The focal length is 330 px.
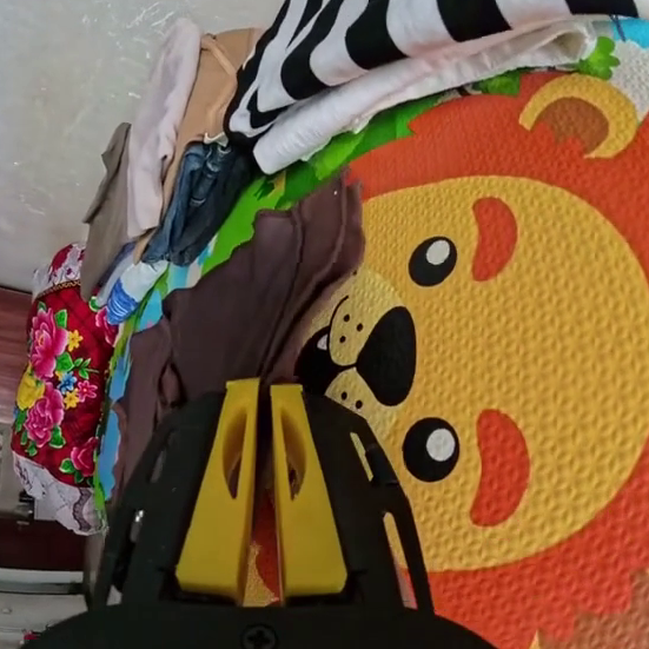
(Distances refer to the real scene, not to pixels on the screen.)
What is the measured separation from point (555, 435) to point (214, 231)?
644 mm

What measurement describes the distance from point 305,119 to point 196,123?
0.232 metres

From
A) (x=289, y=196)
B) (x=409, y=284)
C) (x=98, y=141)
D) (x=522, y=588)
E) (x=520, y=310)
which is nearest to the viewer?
(x=522, y=588)

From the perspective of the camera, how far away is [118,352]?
1.121 m

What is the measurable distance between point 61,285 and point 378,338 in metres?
1.533

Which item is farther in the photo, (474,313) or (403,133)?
(403,133)

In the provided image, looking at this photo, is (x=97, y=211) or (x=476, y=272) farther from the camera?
(x=97, y=211)

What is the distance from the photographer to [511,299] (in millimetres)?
213

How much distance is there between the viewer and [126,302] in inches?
38.64

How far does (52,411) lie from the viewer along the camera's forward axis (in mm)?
1081

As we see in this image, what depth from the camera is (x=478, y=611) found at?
14.9 cm

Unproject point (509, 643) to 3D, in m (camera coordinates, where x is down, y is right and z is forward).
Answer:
(0.179, 0.126, 0.125)

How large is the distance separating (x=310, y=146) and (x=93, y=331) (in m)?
1.246

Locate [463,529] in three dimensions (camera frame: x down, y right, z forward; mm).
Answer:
(126, 96, 182)

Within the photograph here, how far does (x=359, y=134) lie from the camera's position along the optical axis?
0.390m

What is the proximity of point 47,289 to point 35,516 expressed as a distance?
4.450 m

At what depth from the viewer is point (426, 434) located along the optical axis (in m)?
0.226

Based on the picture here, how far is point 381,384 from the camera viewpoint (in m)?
0.269

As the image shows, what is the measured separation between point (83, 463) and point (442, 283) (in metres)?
1.402

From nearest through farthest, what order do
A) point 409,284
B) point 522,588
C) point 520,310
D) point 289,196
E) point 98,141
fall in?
point 522,588 < point 520,310 < point 409,284 < point 289,196 < point 98,141

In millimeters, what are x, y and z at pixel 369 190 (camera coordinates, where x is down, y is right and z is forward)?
(-144, 51, 351)

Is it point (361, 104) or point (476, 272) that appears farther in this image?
point (361, 104)

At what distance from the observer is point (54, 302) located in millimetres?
1193
